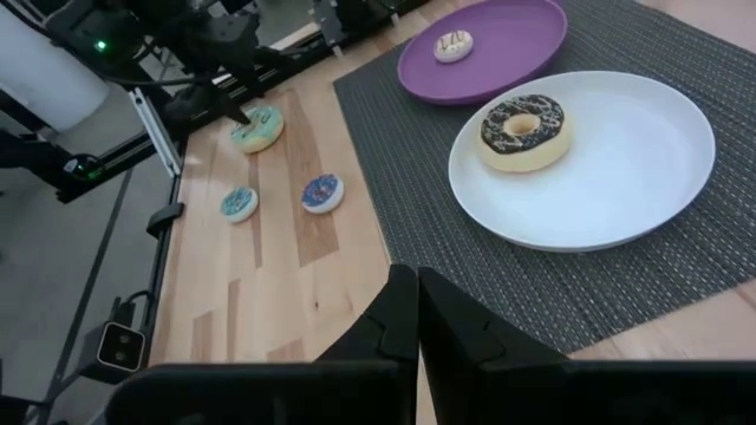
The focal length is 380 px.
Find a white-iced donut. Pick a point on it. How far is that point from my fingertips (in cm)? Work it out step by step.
Where the fingertips would meet: at (416, 280), depth ≈ 10.9 cm
White-iced donut: at (453, 48), depth ≈ 47.4 cm
Forward = object depth - fingertip depth = 47.4 - 10.9 = 36.5 cm
Right of the fingertips ≈ 8.2 cm
Down from the fingertips ≈ -22.6 cm
Straight-line distance = √(forward² + right² + down²) = √(36.5² + 8.2² + (-22.6)²) = 43.7 cm
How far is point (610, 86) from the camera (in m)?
0.347
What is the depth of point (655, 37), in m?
0.380
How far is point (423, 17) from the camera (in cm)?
59.7
